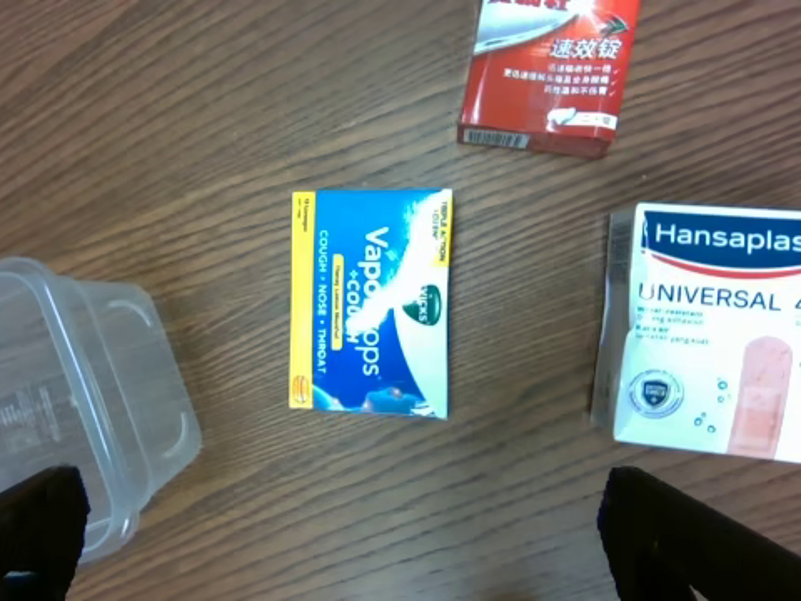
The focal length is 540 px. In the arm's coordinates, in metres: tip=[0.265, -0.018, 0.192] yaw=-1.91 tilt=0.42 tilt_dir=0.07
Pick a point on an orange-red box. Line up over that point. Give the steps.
Orange-red box: pixel (549, 65)
Where the gripper would land: (400, 354)
Offset right in the picture ~ 0.068 m
Offset up in the picture ~ 0.135 m
Picture right, in the arm's axes = (cos(yaw), sin(yaw)) = (cos(-1.91), sin(-1.91)) = (-0.333, -0.943)
Picture up, in the arm's axes = (-sin(yaw), cos(yaw)) = (0.943, -0.333)
Move = offset right * picture right + offset up * picture up = 0.068 * (-0.333, -0.943) + 0.135 * (0.943, -0.333) = (0.105, -0.109) m
New position = tip + move = (0.265, -0.018) + (0.105, -0.109) = (0.370, -0.127) m
Distance to move = sqrt(0.105**2 + (-0.109)**2) = 0.151 m
Lined up before moving (within 0.02 m)? 0.151 >= 0.02, so no
